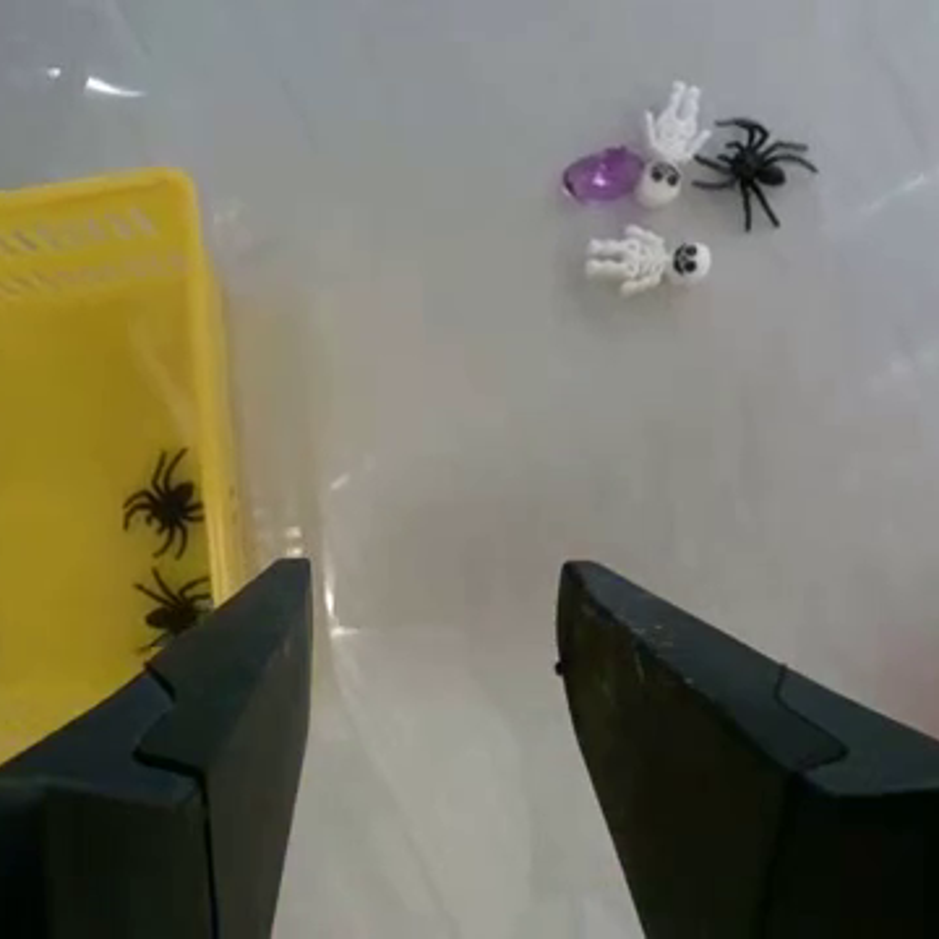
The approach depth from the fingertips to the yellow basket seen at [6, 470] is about 6.3 in.
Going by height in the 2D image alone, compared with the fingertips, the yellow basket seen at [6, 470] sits higher.
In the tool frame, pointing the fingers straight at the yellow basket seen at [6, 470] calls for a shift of 5.2 in to the left and 1.7 in down.
